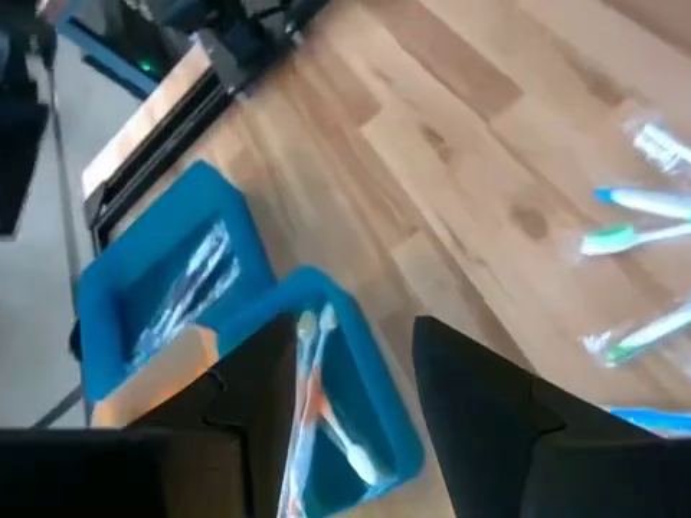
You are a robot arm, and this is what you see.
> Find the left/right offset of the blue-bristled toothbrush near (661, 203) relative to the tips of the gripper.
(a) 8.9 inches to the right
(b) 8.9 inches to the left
(a) 8.9 inches to the right
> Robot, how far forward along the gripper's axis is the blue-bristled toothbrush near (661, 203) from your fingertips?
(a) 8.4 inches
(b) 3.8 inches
(a) 8.4 inches
